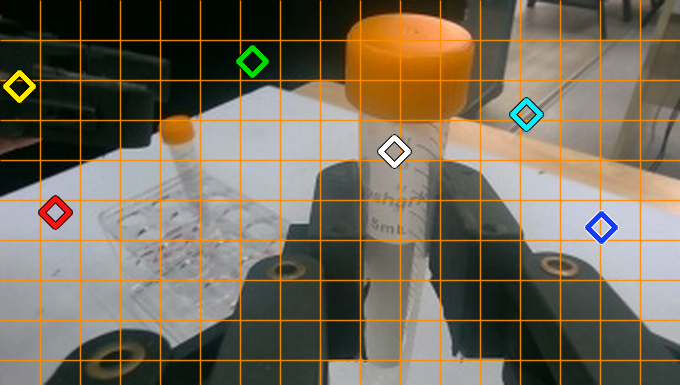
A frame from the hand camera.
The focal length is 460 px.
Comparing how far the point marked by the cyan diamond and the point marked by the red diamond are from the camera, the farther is the point marked by the cyan diamond.
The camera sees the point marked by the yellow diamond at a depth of 16 cm.
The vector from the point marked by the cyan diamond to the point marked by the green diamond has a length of 150 cm.
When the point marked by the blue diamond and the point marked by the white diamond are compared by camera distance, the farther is the point marked by the blue diamond.
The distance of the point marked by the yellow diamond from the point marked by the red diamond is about 32 cm.
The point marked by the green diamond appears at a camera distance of 115 cm.
